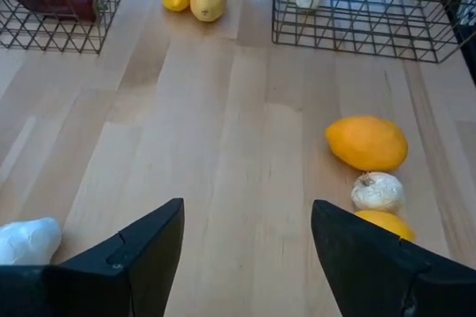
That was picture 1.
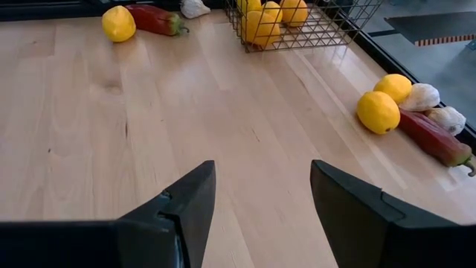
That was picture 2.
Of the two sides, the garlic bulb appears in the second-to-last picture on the left.
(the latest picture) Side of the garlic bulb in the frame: right.
